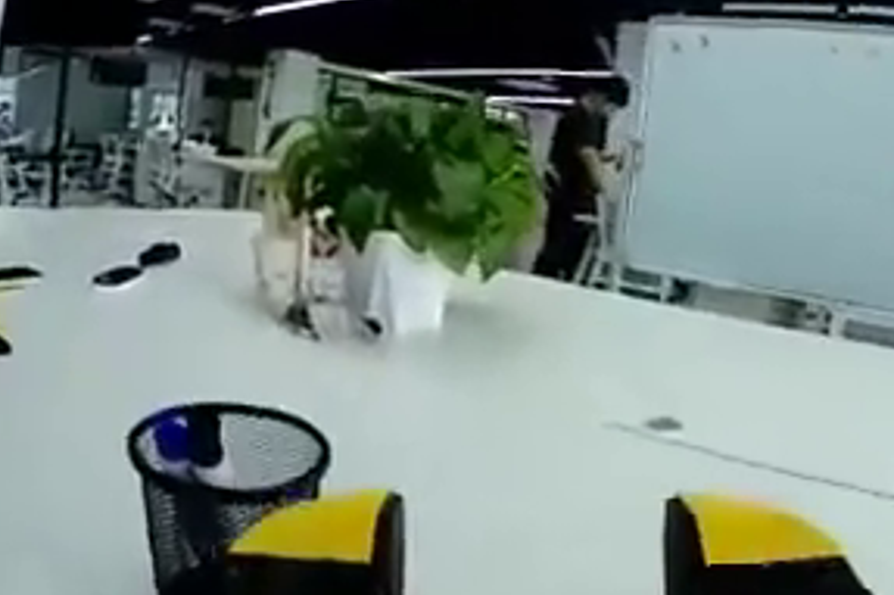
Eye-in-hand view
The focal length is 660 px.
Input: Which of the plant or the whiteboard seen at column 789, row 141 would be the wrong answer to 'which is bigger in real life?'
Output: The plant.
Input: If a lidar swept both from the same distance, which of the plant or the whiteboard seen at column 789, row 141 would it hit with more beams?
Output: The whiteboard.
Input: To get the whiteboard seen at column 789, row 141 more centred, should the arm rotate the camera a bit right?
Output: Yes.
Input: Would the whiteboard seen at column 789, row 141 have to move leftward in the picture to reach its centre?
Output: Yes.
